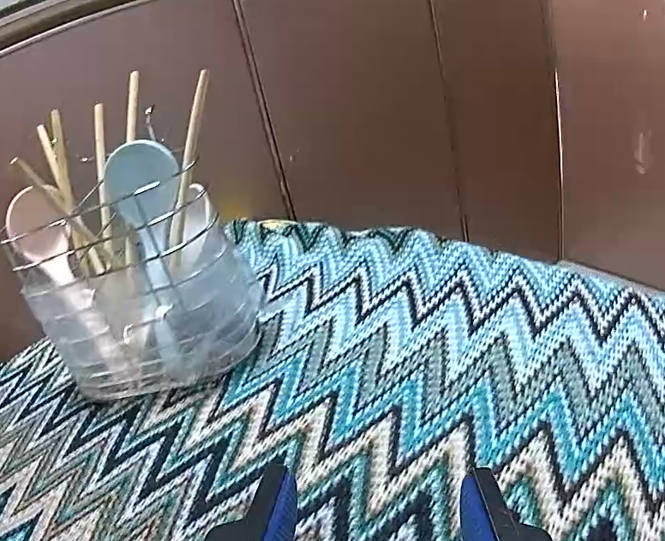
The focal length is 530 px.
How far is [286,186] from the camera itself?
23.67 inches

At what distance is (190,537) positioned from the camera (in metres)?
0.22

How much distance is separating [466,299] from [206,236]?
6.63 inches

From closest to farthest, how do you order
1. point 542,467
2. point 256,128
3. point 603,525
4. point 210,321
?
point 603,525
point 542,467
point 210,321
point 256,128

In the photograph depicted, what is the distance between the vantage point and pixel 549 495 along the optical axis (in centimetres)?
19.4

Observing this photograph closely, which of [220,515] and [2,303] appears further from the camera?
[2,303]

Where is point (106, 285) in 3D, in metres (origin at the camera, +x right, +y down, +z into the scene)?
(-0.131, 0.006, 0.288)

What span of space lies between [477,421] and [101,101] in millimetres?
423

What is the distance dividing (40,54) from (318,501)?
1.419ft

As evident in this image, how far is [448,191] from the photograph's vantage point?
775mm

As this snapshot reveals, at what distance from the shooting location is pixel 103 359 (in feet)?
1.02

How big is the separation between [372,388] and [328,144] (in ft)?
1.31

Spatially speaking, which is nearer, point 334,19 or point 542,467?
point 542,467

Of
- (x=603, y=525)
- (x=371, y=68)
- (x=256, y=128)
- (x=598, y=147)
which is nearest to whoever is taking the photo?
(x=603, y=525)

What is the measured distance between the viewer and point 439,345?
0.30m

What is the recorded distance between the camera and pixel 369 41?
0.61m

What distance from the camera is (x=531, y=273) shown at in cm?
34.6

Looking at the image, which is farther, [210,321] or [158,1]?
[158,1]

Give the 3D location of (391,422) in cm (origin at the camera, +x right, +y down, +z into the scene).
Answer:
(2.9, 7.6, 25.9)

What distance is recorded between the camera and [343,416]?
27.0 cm

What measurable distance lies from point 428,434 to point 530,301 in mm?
126

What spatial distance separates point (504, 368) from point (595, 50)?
760 mm

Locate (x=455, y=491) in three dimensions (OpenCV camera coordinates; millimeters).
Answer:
(53, 95, 210)
